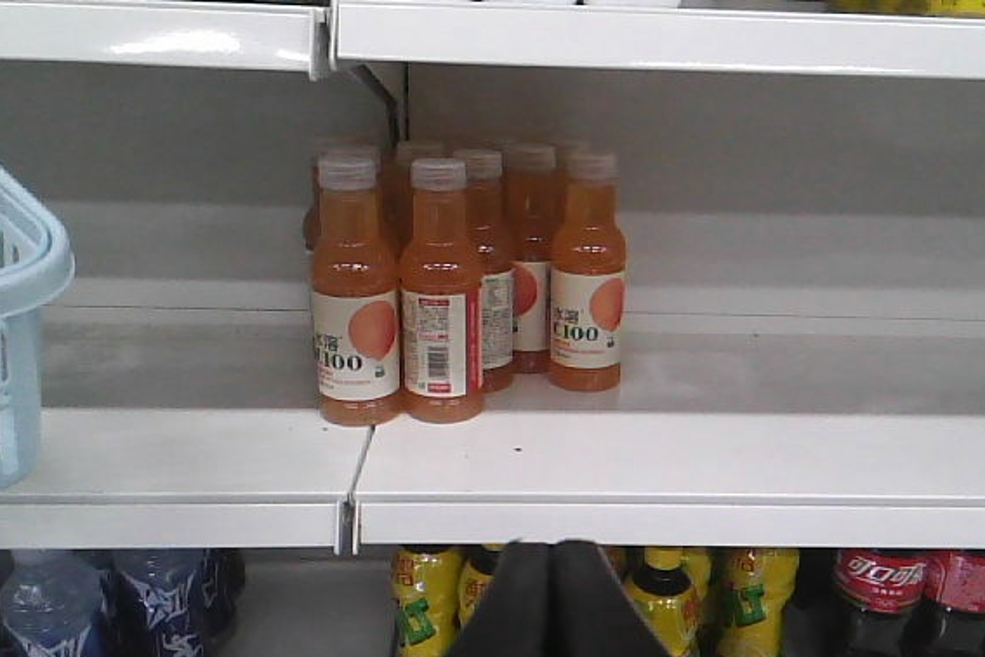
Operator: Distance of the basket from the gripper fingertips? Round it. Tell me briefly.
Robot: roughly 38 cm
